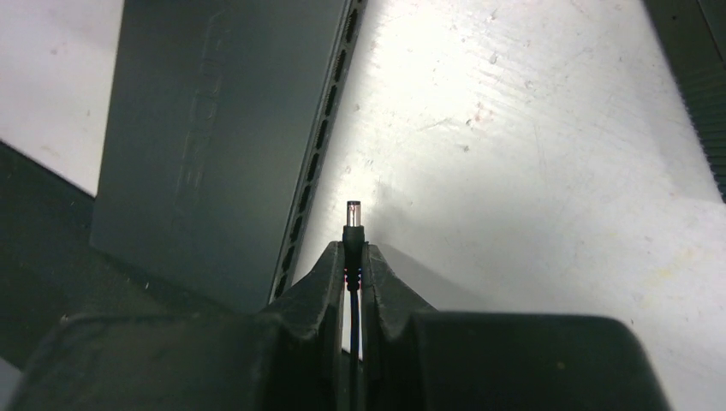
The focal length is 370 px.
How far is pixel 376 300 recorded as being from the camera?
0.283 ft

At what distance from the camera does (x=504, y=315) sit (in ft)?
0.111

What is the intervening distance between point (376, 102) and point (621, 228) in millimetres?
112

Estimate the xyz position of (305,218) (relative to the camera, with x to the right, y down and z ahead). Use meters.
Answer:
(-0.025, 0.006, 0.171)

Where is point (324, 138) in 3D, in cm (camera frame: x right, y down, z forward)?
(-1.5, -2.9, 16.3)

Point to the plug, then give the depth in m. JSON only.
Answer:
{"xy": [352, 218], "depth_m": 0.142}

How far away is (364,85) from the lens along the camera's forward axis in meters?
0.164

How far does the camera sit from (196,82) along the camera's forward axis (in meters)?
0.156

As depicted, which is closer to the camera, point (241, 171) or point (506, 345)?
point (506, 345)

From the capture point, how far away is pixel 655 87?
13.7 cm

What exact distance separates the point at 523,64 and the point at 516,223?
6.4 cm

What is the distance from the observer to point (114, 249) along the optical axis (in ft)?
0.584

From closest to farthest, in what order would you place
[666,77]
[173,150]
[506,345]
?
[506,345]
[666,77]
[173,150]

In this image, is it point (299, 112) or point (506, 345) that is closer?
point (506, 345)

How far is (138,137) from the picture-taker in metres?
0.167

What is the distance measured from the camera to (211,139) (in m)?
0.158

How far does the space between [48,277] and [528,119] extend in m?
0.280

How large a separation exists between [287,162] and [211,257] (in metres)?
0.057
